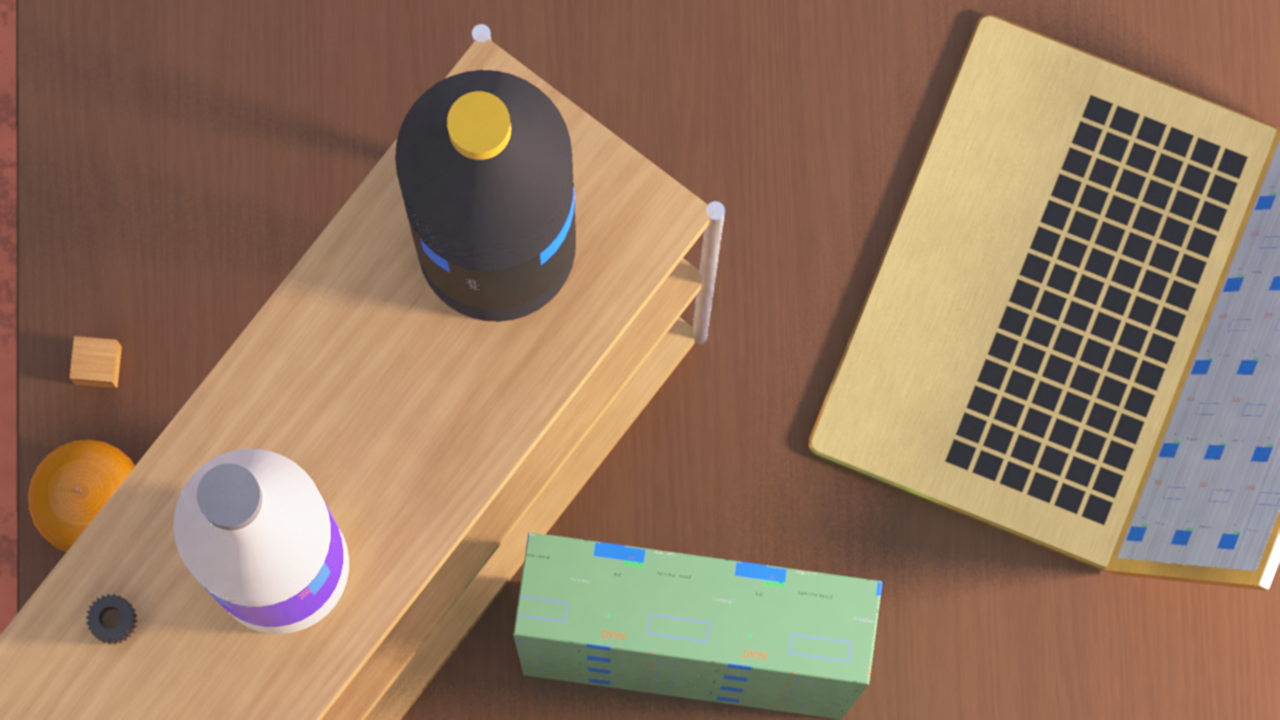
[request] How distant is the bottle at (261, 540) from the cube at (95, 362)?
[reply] The distance separating the cube at (95, 362) and the bottle at (261, 540) is roughly 68 cm.
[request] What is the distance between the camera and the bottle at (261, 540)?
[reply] The range from the camera to the bottle at (261, 540) is 202 cm.
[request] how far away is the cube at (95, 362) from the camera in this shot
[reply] The distance between the camera and the cube at (95, 362) comes out to 267 cm.
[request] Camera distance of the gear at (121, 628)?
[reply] From the look of it, the gear at (121, 628) is 223 cm from the camera.
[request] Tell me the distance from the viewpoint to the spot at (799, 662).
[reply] The distance between the camera and the spot at (799, 662) comes out to 239 cm.
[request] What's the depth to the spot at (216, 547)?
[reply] Measured from the camera, the spot at (216, 547) is 202 cm away.
